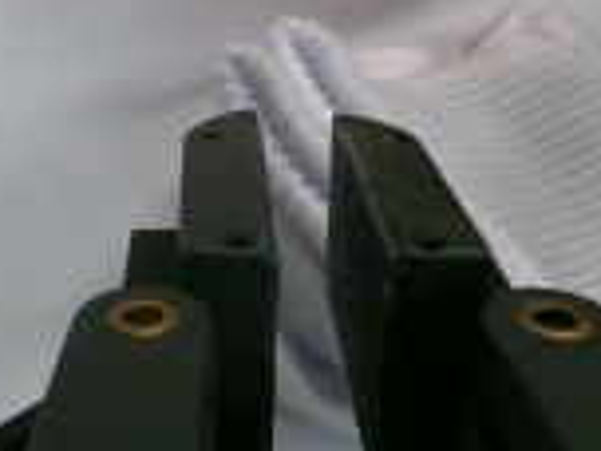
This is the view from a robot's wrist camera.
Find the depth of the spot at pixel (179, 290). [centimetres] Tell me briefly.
The depth of the spot at pixel (179, 290) is 8.2 cm.
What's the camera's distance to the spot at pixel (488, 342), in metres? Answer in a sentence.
In camera coordinates, the spot at pixel (488, 342) has a depth of 0.076 m.
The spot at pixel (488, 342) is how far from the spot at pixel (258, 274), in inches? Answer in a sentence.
A straight line from the spot at pixel (258, 274) to the spot at pixel (488, 342) would be 0.8 in long.
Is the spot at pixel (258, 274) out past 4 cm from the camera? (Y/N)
Y
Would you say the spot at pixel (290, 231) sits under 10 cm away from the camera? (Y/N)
N
